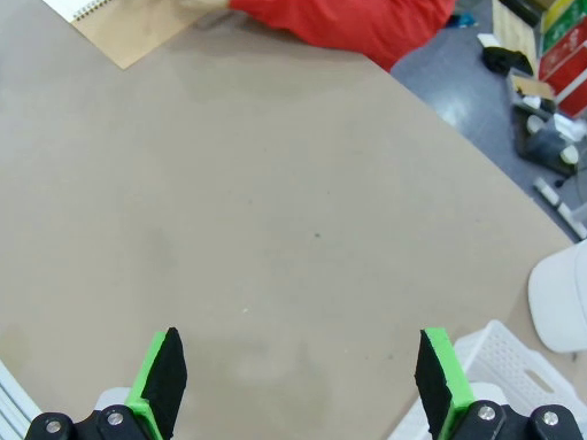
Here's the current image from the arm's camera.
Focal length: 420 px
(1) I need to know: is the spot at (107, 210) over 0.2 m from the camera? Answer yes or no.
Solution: Yes.
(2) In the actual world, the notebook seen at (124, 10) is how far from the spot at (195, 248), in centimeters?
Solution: From the notebook seen at (124, 10) to the spot at (195, 248) it is 37.6 cm.
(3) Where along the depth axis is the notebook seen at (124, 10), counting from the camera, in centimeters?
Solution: Seen from the camera, the notebook seen at (124, 10) lies at a depth of 52.0 cm.
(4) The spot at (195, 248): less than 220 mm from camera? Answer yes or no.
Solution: No.
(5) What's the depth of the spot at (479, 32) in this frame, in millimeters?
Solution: The camera is separated from the spot at (479, 32) by 1971 mm.
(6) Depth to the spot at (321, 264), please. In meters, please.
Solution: The estimated depth of the spot at (321, 264) from the camera is 0.443 m.
